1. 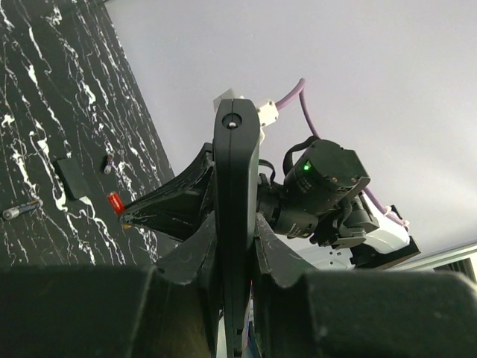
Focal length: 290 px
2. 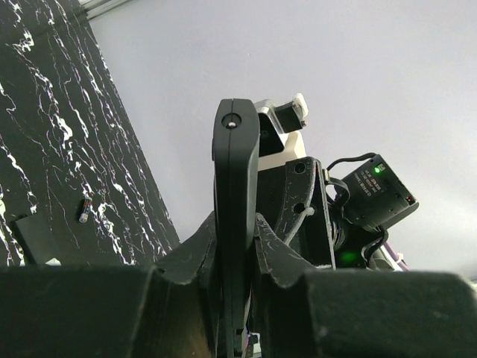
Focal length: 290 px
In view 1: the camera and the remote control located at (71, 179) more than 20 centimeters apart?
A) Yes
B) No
A
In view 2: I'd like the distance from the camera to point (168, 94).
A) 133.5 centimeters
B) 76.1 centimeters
B
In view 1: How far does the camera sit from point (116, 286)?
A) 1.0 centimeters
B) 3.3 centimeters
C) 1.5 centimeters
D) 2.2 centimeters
B
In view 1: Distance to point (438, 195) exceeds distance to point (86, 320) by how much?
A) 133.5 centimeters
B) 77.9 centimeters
B
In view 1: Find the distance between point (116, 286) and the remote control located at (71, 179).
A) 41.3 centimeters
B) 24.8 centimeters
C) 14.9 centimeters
A
